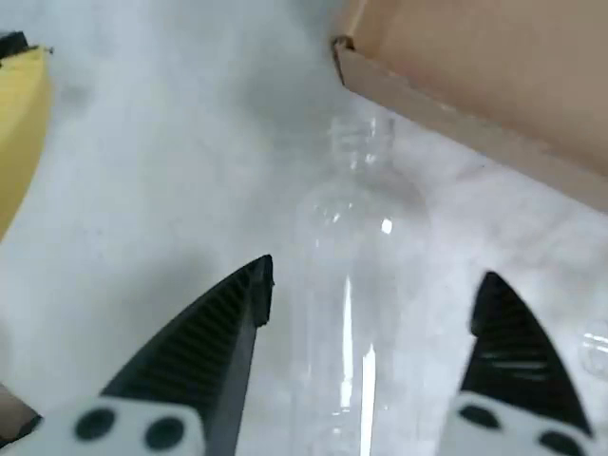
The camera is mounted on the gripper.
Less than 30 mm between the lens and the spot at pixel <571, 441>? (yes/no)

No

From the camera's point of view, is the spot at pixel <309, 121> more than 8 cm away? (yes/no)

Yes

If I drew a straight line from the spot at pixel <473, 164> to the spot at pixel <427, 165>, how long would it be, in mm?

16 mm

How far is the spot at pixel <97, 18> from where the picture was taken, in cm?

16 cm

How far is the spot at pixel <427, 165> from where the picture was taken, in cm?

15 cm

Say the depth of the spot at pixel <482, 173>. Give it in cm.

15 cm

